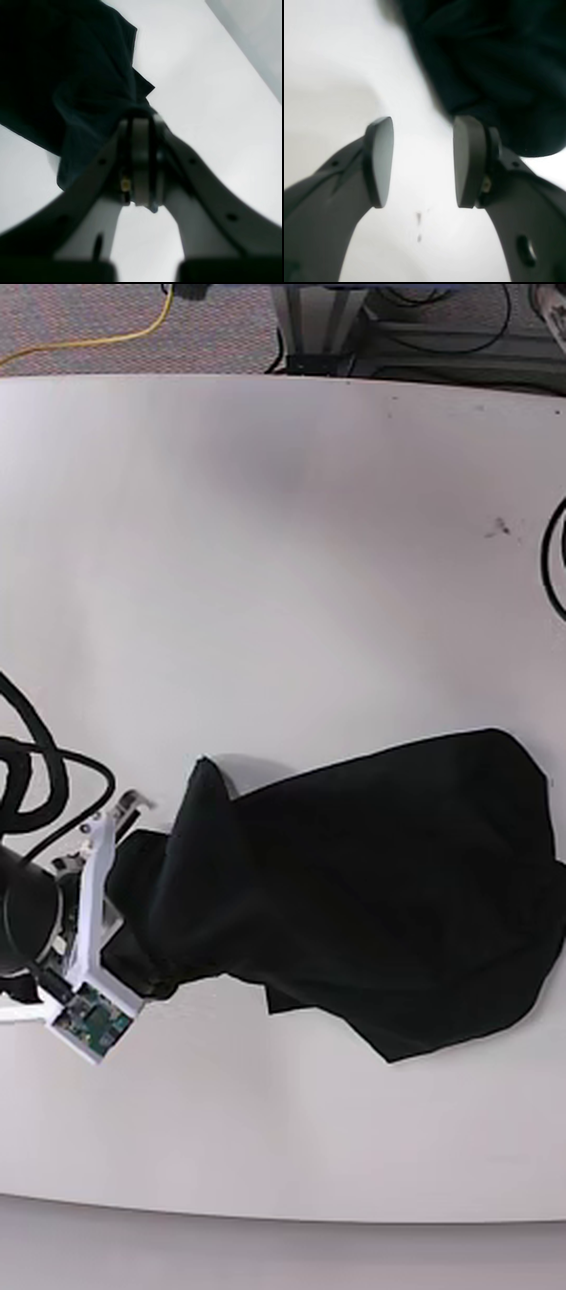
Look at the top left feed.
3D distance between the spot at (235, 107) and the t-shirt at (53, 70) (centimetres) = 34
depth to the t-shirt at (53, 70) (centimetres) = 29
distance from camera to the spot at (175, 90) (centimetres) = 39
the spot at (235, 107) camera distance (centimetres) = 43
camera-to-spot at (187, 82) distance (centimetres) = 41
